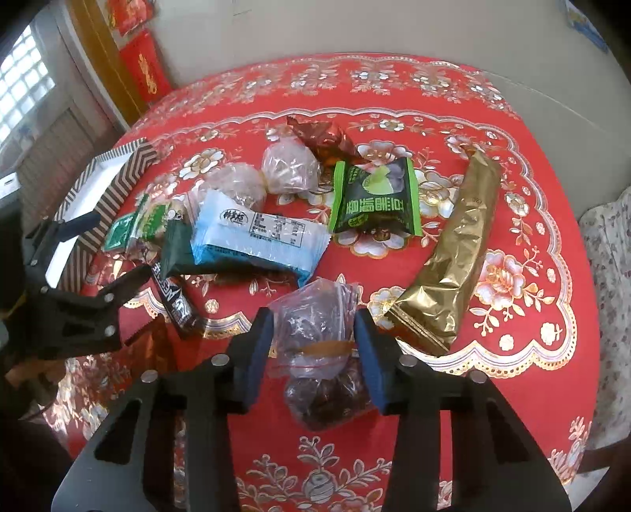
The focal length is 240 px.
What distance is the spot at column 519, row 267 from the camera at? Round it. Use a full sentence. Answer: In this image, the depth of the spot at column 519, row 267 is roughly 13 cm.
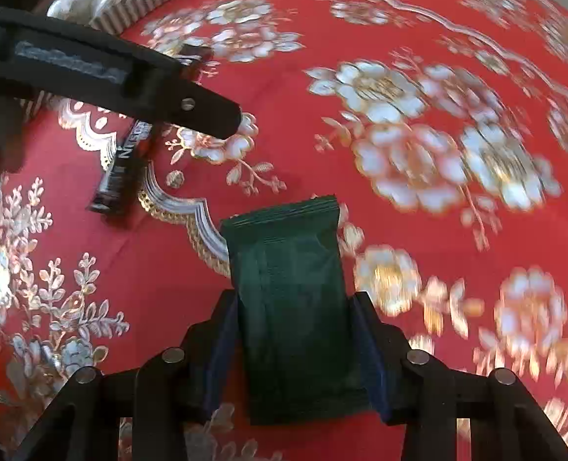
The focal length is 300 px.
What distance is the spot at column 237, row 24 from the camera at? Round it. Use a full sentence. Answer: In this image, the depth of the spot at column 237, row 24 is roughly 22 cm.
